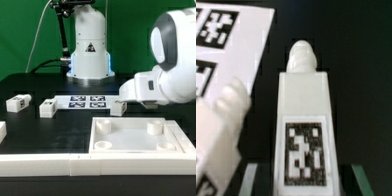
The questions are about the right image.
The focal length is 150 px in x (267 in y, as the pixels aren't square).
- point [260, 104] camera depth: 148mm
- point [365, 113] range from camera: 137mm
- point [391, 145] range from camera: 124mm
